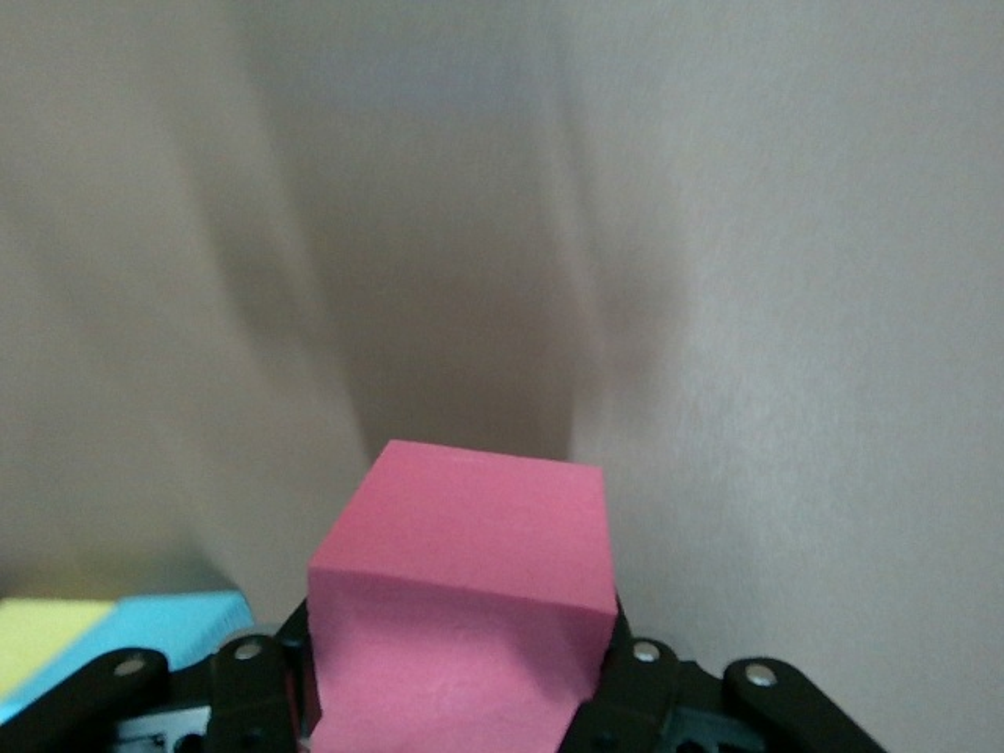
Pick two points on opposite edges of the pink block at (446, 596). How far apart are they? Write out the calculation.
Real size ≈ 5.9 cm
Edge pixels: (308, 596), (614, 596)
Apparent size = 614 - 308 = 306 px
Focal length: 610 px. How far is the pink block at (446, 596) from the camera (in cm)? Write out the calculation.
Depth = focal length · real size / apparent size = 610 · 5.9 / 306 = 11.8 cm
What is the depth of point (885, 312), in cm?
17.1
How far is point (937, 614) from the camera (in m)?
0.196
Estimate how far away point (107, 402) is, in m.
0.229
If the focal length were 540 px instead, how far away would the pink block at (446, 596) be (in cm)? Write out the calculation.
Depth = focal length · real size / apparent size = 540 · 5.9 / 306 = 10.4 cm
